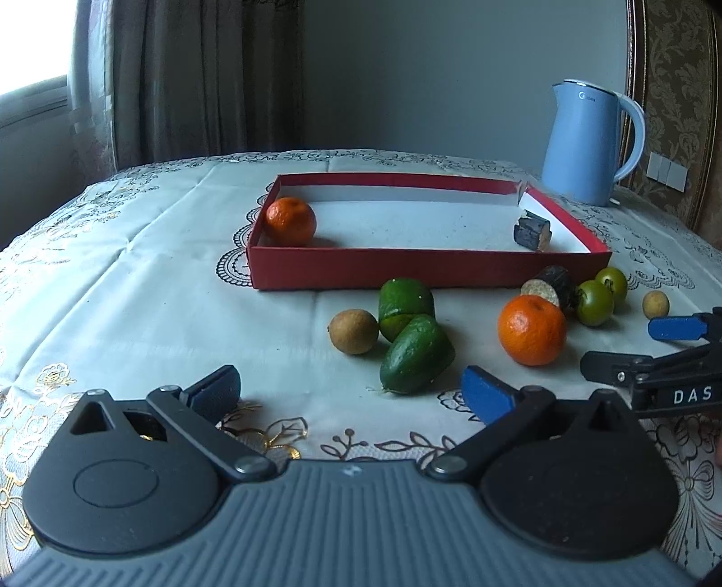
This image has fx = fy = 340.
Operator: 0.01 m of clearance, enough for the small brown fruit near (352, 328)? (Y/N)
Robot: N
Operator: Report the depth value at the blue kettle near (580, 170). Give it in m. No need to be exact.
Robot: 0.48 m
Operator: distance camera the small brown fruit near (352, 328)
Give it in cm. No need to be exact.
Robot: 18 cm
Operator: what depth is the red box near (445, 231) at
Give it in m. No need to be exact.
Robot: 0.33 m
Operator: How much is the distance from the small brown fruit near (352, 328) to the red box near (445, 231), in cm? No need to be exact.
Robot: 19 cm
